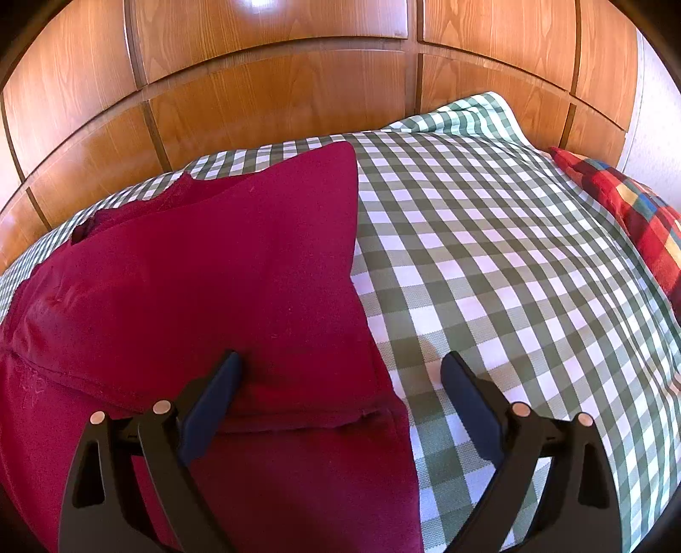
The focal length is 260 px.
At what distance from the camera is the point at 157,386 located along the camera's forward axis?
0.102 meters

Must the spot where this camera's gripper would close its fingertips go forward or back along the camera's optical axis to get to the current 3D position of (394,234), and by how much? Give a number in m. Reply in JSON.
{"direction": "forward", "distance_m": 0.053}

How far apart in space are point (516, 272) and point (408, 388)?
0.120m

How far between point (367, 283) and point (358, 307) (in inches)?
1.19

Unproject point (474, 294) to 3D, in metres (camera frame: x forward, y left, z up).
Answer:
(0.148, -0.086, -0.007)

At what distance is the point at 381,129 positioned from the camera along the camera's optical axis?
320 millimetres

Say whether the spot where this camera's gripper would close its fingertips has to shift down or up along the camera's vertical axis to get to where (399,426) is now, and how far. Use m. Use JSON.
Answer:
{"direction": "down", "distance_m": 0.023}

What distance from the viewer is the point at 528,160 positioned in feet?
0.864

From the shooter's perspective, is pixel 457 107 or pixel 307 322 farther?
pixel 457 107

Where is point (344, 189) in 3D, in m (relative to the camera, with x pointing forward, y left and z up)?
(0.161, -0.004, 0.060)

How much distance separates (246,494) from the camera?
0.074 m

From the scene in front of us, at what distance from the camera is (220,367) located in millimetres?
95

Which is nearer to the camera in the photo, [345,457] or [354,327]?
[345,457]

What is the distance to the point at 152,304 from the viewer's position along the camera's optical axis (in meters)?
0.126

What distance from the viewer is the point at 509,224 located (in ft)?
0.626

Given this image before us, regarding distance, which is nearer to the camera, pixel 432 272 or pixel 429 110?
pixel 432 272

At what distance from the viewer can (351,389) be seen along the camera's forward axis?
0.346 feet

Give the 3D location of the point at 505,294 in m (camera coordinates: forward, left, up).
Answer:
(0.147, -0.110, -0.007)

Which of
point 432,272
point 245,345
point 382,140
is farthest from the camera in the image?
point 382,140

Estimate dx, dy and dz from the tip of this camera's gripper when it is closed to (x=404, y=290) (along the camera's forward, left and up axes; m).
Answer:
(0.023, -0.039, 0.032)

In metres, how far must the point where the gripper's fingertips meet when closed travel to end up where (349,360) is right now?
0.015

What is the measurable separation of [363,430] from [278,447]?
0.117 ft

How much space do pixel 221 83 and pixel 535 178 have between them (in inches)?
16.58

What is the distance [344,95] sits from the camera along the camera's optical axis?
0.964 feet

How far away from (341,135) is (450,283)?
24.5 centimetres

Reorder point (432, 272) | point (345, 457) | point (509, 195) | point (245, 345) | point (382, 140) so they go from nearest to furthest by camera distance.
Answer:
point (345, 457)
point (245, 345)
point (432, 272)
point (509, 195)
point (382, 140)

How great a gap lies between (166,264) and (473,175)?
11.30 inches
